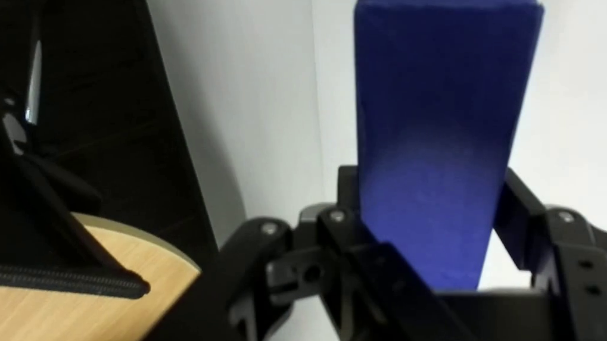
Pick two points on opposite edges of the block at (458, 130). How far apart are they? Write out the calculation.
Actual size: about 4.9 cm
Opposite edges: (357, 127), (514, 133)
Size in pixels = sqrt((514 - 357)^2 + (133 - 127)^2) = 157 px
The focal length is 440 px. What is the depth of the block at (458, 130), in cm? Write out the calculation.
Depth = focal length * actual size / size in pixels = 440 * 4.9 / 157 = 13.7 cm
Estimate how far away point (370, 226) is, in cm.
16.1
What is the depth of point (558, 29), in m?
0.27
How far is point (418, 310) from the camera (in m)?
0.08
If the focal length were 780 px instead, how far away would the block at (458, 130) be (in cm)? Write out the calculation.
Depth = focal length * actual size / size in pixels = 780 * 4.9 / 157 = 24.3 cm
